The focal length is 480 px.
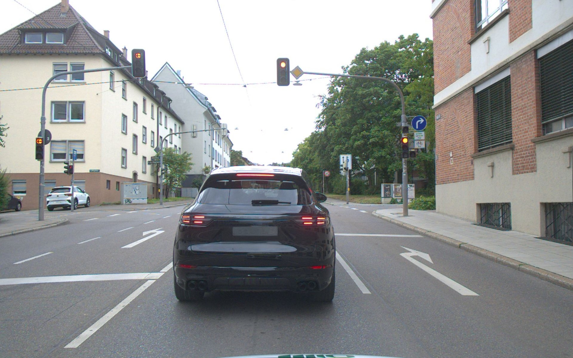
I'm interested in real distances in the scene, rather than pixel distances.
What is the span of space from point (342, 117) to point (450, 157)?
25524 millimetres

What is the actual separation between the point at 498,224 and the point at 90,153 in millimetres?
31065

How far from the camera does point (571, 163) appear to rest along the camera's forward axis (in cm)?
1074

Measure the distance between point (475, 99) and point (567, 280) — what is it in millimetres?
9945

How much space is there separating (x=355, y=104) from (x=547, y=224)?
104ft

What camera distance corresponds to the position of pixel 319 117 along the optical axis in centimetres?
6147

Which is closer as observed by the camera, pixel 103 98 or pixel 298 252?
pixel 298 252

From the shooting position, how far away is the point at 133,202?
38.1m

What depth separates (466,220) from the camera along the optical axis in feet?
54.3

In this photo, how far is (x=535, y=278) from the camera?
7.78 meters

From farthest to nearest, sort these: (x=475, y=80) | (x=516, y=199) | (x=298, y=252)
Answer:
(x=475, y=80) → (x=516, y=199) → (x=298, y=252)

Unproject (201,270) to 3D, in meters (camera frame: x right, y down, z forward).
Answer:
(-0.99, 1.00, 5.34)

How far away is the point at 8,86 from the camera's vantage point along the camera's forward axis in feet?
121

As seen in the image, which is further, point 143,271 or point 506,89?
point 506,89

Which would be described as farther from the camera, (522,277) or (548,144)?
(548,144)

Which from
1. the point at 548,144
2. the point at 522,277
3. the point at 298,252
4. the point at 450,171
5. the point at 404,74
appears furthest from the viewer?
the point at 404,74

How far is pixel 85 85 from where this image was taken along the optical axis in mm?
37159

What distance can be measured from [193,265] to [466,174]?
1378 centimetres

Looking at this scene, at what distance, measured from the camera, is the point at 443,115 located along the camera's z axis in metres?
19.2

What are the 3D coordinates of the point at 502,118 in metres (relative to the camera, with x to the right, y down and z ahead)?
(6.38, -1.65, 14.54)

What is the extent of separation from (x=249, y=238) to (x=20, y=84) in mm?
38322

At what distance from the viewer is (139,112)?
155 feet

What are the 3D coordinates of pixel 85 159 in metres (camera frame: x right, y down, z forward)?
(-15.70, -1.21, 36.78)
